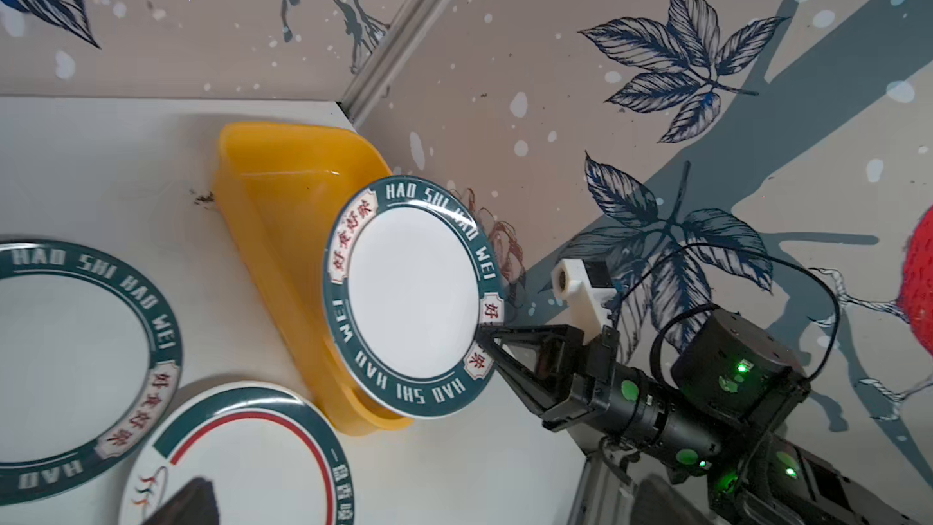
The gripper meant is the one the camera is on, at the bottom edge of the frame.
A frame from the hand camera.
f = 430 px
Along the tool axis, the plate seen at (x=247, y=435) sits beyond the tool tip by 0.206 m.
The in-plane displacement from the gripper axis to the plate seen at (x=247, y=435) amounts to 0.148 m left and 0.214 m down.
